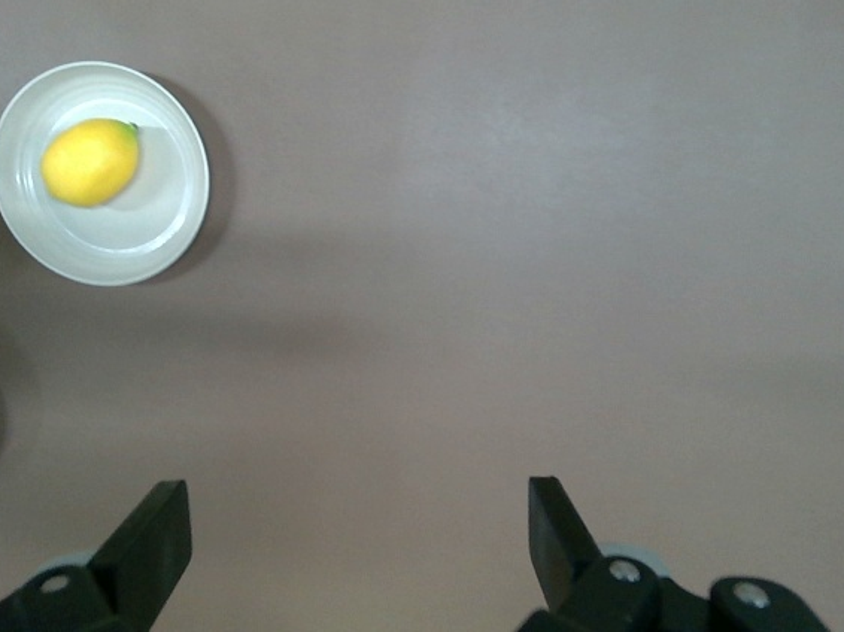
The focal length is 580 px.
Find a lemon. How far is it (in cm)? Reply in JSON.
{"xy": [88, 163], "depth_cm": 49.0}
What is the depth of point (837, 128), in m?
0.509
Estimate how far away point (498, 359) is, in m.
0.553
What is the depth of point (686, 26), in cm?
49.9
